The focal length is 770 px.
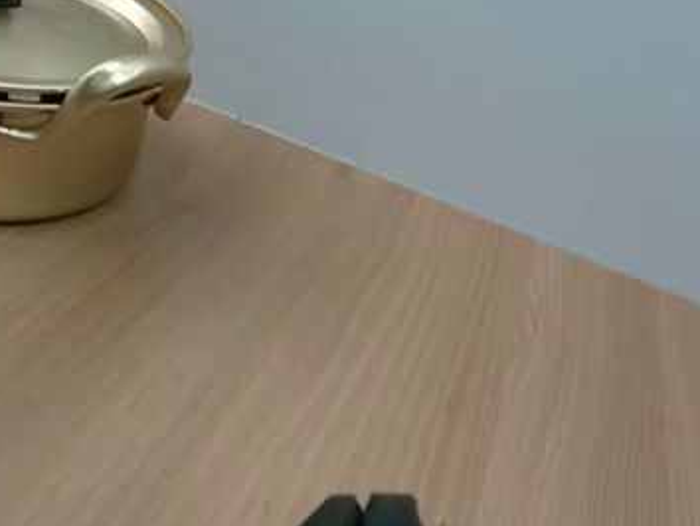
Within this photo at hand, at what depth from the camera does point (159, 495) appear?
261mm

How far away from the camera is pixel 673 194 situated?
0.439 m

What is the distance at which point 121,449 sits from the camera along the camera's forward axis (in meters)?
0.273

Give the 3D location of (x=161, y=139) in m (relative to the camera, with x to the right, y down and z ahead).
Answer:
(-0.105, -0.069, 0.458)

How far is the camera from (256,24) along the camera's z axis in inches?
18.53

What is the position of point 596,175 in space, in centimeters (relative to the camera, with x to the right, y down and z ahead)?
(14.7, -5.3, 44.8)

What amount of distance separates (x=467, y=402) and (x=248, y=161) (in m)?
0.207

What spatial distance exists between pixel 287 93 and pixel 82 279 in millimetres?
198

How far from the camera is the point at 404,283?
0.400m

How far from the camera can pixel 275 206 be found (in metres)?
0.429

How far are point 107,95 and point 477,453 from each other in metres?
0.201

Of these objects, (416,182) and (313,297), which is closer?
(313,297)

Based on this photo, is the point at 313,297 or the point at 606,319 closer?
the point at 313,297

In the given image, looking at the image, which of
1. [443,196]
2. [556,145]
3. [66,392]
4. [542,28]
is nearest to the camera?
[66,392]

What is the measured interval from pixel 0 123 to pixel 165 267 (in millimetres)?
88

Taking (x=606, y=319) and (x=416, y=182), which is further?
(x=416, y=182)

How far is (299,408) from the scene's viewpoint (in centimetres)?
30.8

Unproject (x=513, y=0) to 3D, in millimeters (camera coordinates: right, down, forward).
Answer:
(89, -142, 416)

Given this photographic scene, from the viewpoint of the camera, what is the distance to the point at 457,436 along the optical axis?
315mm

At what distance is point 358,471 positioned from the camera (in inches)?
11.34

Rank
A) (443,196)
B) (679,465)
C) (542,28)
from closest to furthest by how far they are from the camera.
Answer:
(679,465), (542,28), (443,196)

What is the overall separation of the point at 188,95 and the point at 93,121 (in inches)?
7.19

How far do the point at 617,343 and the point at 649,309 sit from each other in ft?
0.171
